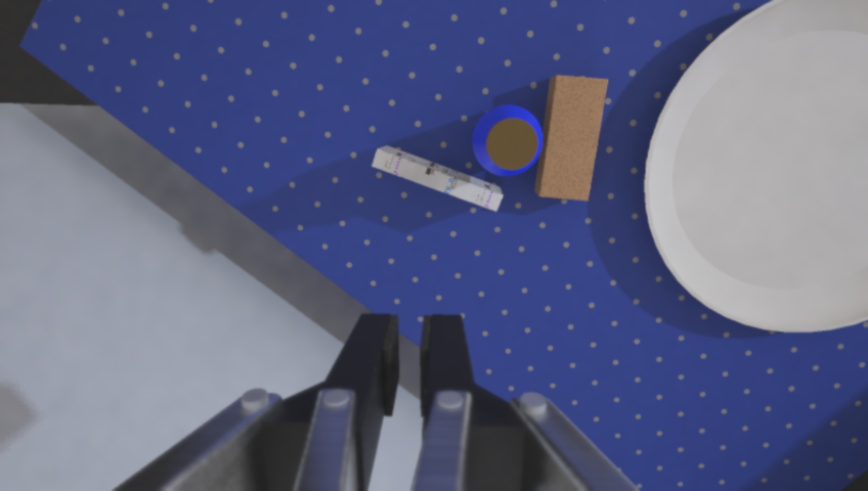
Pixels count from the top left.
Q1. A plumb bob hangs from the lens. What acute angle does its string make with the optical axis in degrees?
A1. ~15°.

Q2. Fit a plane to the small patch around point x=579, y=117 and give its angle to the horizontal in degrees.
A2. ~0°.

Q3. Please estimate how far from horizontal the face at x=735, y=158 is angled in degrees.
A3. ~0°.

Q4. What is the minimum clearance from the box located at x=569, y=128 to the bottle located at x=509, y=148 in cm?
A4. ~1.2cm.

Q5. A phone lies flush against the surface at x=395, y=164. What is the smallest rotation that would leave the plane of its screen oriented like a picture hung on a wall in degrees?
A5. ~90°.

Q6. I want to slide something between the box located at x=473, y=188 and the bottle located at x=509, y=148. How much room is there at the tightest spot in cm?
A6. ~1.6cm.

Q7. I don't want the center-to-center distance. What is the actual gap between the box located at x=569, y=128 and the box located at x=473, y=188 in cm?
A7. ~3.0cm.

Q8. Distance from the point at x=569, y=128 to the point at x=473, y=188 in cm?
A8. ~8.8cm.

